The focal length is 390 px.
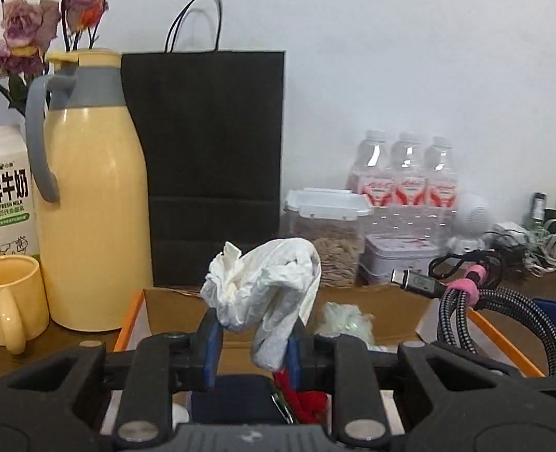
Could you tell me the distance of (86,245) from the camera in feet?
1.23

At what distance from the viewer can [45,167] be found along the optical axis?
31.9 centimetres

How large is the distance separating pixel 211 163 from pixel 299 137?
180 mm

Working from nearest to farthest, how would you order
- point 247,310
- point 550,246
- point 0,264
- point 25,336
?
point 247,310
point 25,336
point 0,264
point 550,246

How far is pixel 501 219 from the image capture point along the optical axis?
716 millimetres

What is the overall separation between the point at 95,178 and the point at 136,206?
0.207 ft

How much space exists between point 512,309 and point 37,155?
39.7 centimetres

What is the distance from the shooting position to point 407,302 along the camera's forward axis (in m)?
0.42

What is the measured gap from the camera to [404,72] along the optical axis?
611mm

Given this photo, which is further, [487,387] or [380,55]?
[380,55]

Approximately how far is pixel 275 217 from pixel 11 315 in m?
0.36

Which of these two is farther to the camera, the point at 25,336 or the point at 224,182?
the point at 224,182

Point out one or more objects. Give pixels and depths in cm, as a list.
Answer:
- plain white wall (411, 5): 57.7 cm

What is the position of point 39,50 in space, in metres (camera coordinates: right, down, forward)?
(-0.284, -0.212, 0.367)

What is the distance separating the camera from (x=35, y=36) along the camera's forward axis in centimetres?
35.0

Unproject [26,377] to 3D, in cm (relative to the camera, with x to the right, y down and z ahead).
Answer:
(-5.8, 3.6, 7.2)

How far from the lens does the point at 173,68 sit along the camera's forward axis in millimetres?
479

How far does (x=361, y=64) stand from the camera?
601mm
